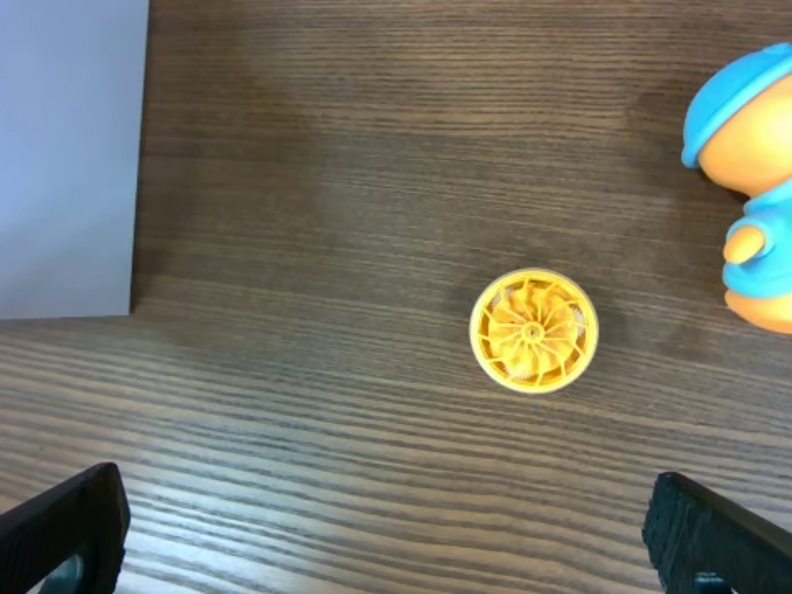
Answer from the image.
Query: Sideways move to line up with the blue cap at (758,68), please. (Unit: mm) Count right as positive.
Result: 126
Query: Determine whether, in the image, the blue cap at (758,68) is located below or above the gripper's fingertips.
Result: above
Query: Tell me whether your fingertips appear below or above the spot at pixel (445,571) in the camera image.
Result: above
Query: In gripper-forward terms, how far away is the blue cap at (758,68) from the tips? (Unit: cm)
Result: 13
